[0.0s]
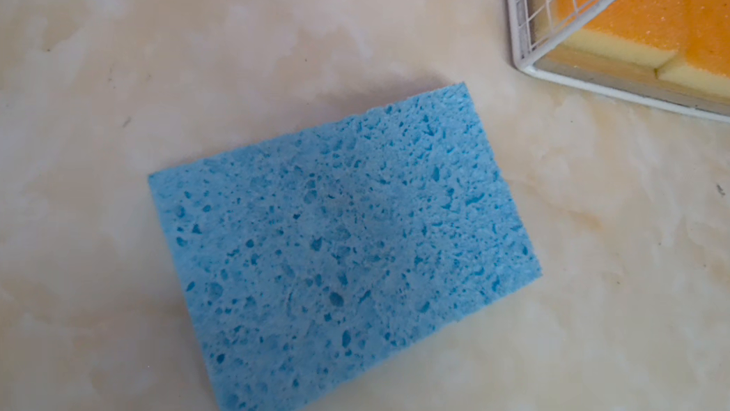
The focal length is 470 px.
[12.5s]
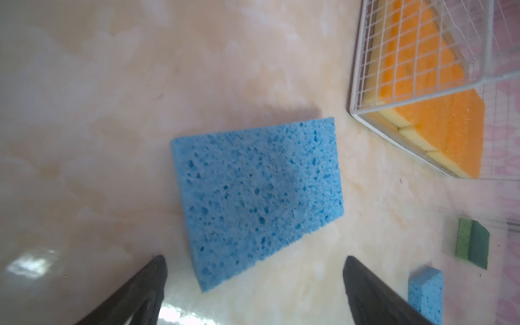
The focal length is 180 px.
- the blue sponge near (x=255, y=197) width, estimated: 7.5 cm
